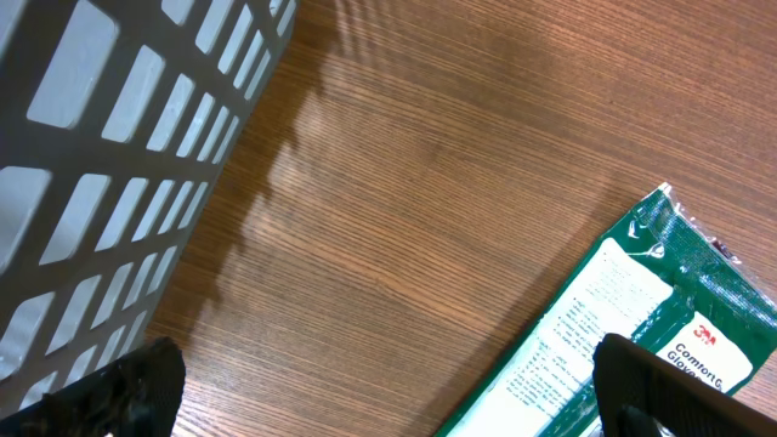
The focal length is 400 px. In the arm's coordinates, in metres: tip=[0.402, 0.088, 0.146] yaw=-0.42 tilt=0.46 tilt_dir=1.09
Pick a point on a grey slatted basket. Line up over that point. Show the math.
Grey slatted basket: at (134, 77)
Where the gripper would land: (381, 273)
Gap right in the picture: about -0.066 m
Gap up in the picture: about 0.070 m
Picture right, in the arm's axes = (cos(yaw), sin(yaw)) = (cos(-0.42), sin(-0.42)) = (0.913, -0.408)
Picture up, in the arm's axes = (-sin(yaw), cos(yaw)) = (0.408, 0.913)
Move = gap right * picture right + gap up * picture up = -0.066 * (0.913, -0.408) + 0.070 * (0.408, 0.913) = (-0.032, 0.091) m
Goal = tip + move = (0.402, 0.088) + (-0.032, 0.091) = (0.370, 0.179) m
Distance to move = sqrt((-0.032)^2 + 0.091^2) = 0.096 m
Lined up before moving (within 0.02 m)? 0.096 >= 0.02, so no
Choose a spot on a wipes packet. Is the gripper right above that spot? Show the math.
Wipes packet: at (659, 289)
Where the gripper would land: (381, 273)
Gap right in the picture: about 0.176 m
Gap up in the picture: about -0.008 m
Picture right, in the arm's axes = (cos(yaw), sin(yaw)) = (cos(-0.42), sin(-0.42)) = (0.913, -0.408)
Picture up, in the arm's axes = (-sin(yaw), cos(yaw)) = (0.408, 0.913)
Move = gap right * picture right + gap up * picture up = 0.176 * (0.913, -0.408) + (-0.008) * (0.408, 0.913) = (0.157, -0.079) m
Goal = tip + move = (0.402, 0.088) + (0.157, -0.079) = (0.559, 0.009) m
Distance to move = sqrt(0.157^2 + (-0.079)^2) = 0.176 m
Lined up (within 0.02 m)? 0.176 >= 0.02, so no
